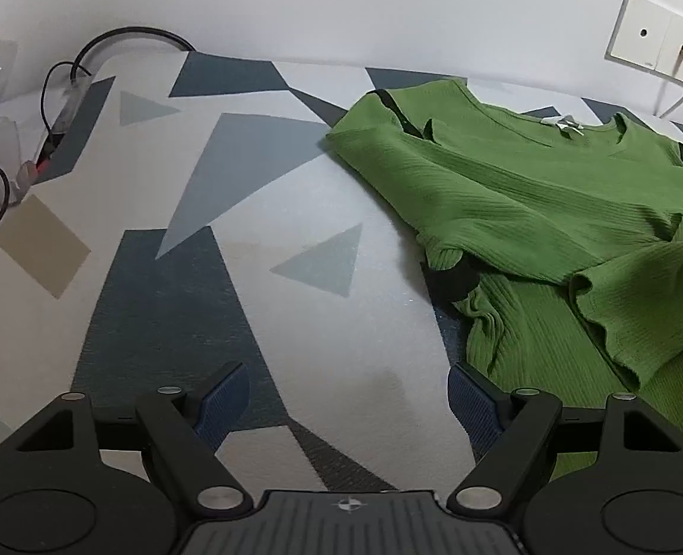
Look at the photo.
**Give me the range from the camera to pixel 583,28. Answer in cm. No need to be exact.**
about 39cm

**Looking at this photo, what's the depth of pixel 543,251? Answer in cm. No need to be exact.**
about 24cm

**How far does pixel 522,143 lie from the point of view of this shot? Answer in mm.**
about 332mm

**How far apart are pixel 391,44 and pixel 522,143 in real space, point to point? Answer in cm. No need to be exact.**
about 18cm

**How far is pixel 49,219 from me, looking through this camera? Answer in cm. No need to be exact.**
about 25cm

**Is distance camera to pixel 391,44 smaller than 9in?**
no

